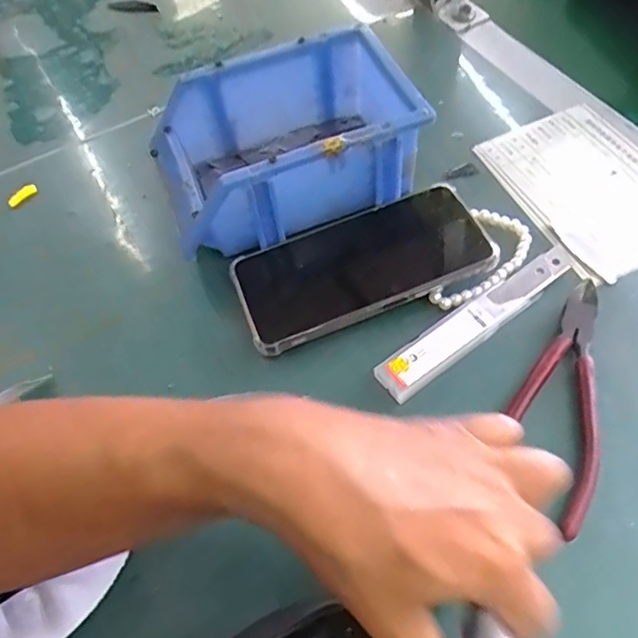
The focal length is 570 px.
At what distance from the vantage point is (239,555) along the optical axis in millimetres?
301

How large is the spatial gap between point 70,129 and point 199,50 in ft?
0.535

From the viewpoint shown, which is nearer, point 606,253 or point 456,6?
point 606,253

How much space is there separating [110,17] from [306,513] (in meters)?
0.658

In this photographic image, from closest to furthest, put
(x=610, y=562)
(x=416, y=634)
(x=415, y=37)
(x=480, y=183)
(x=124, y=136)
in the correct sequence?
(x=416, y=634) → (x=610, y=562) → (x=480, y=183) → (x=124, y=136) → (x=415, y=37)

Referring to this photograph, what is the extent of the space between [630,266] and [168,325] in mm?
340

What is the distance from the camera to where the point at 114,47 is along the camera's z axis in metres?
0.594

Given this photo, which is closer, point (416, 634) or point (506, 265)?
point (416, 634)

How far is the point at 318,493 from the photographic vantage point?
0.171 m

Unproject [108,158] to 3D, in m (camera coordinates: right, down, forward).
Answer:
(-0.183, -0.140, 0.497)

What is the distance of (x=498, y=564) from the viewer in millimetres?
187

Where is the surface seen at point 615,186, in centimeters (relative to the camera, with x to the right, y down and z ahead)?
(21.6, -9.7, 41.7)

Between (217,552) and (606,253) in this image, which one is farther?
(606,253)

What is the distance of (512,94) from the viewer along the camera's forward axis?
0.497 metres

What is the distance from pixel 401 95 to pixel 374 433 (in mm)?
261

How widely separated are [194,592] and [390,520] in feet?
0.544

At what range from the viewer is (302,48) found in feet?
1.379

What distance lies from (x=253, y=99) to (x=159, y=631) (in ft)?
1.179

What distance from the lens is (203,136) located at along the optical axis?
44.6 cm

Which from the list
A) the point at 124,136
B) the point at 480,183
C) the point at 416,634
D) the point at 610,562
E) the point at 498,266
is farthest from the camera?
the point at 124,136

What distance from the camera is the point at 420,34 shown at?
22.61 inches

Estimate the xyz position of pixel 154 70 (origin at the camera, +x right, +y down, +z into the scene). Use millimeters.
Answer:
(-164, -247, 567)

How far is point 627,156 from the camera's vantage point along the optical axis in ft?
1.417
